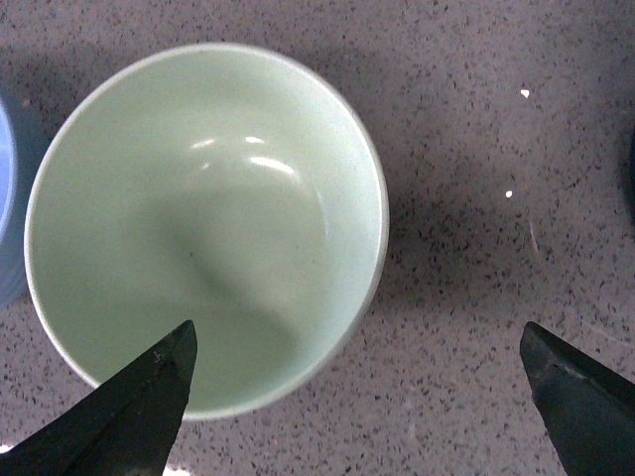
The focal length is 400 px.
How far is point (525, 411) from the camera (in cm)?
16.3
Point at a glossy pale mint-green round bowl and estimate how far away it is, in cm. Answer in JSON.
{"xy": [208, 192], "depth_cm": 18.9}
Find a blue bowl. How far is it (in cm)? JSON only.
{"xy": [23, 139], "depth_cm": 15.2}
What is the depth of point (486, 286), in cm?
17.2
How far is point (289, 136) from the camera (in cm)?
16.9
